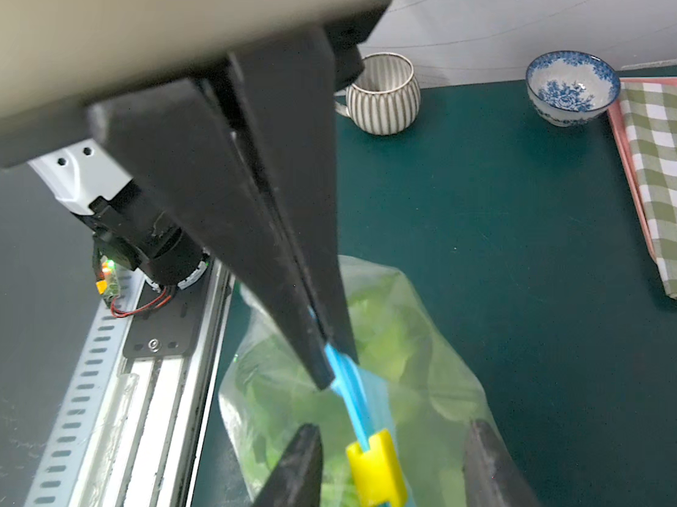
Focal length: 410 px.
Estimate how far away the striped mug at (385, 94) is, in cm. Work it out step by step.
True size ≈ 11.3 cm
Endpoints: (363, 130), (407, 59)
Apparent size = √((407 − 363)² + (130 − 59)²) = 84 px
Depth = focal length × true size ÷ apparent size = 410 × 11.3 ÷ 84 = 55.2 cm
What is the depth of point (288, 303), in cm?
9.5
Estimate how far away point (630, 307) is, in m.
0.438
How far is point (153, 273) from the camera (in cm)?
41.2
